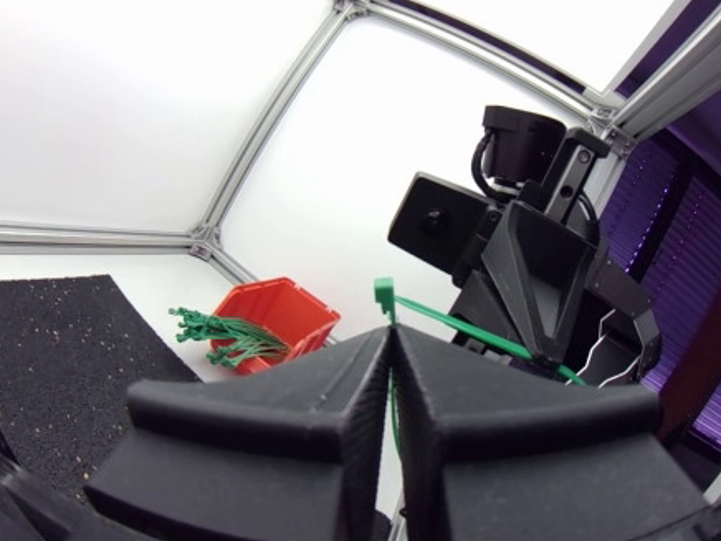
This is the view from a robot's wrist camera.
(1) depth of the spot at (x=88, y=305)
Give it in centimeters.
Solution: 45.4
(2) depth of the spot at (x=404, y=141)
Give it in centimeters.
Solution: 78.6
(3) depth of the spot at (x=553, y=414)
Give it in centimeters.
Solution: 3.8
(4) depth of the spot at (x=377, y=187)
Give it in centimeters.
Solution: 80.9
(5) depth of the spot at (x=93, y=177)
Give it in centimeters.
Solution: 54.4
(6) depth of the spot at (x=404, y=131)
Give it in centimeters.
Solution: 78.4
